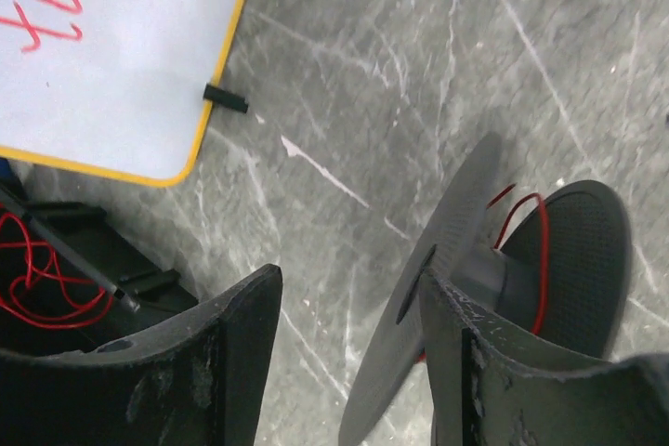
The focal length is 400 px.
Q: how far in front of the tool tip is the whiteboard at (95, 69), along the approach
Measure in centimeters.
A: Measured along the approach axis, the fingertips are short of the whiteboard at (95, 69) by 16.6 centimeters.
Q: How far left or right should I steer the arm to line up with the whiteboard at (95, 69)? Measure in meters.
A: I need to move sideways to line up with the whiteboard at (95, 69), and the move is 0.177 meters left.
